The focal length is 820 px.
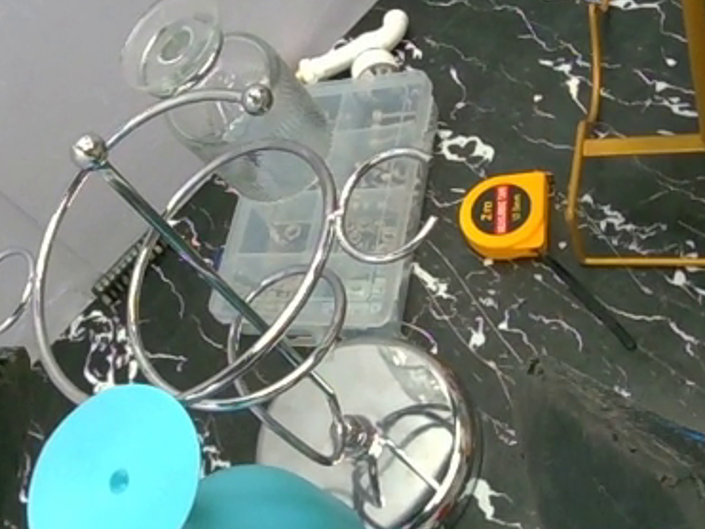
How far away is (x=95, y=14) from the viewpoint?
0.570 m

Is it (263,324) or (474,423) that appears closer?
(263,324)

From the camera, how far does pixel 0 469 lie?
0.438ft

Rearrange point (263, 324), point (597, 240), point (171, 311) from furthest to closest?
point (171, 311), point (597, 240), point (263, 324)

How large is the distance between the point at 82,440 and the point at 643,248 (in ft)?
1.206

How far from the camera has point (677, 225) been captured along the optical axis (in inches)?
20.74

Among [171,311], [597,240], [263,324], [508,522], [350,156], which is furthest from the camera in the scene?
[171,311]

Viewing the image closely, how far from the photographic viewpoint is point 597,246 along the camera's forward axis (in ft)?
1.774

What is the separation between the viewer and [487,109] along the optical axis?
0.626 m

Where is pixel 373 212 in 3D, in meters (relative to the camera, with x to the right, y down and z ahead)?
(0.013, -0.036, 0.569)

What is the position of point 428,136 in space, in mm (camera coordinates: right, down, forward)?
(54, -93, 607)

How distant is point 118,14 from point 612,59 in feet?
1.169

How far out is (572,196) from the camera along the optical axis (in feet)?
1.754

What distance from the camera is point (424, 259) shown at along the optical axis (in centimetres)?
58.4

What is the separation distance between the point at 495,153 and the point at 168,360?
0.290 m

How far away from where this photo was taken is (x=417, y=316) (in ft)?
1.852

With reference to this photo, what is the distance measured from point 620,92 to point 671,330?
0.184m

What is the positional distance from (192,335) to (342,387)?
149 millimetres

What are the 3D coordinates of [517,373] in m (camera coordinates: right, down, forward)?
(0.101, 0.068, 0.519)

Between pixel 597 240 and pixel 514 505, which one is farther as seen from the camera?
pixel 597 240

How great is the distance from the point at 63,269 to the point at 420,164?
300 mm

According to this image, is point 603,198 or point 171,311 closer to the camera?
point 603,198

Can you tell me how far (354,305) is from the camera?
21.38 inches
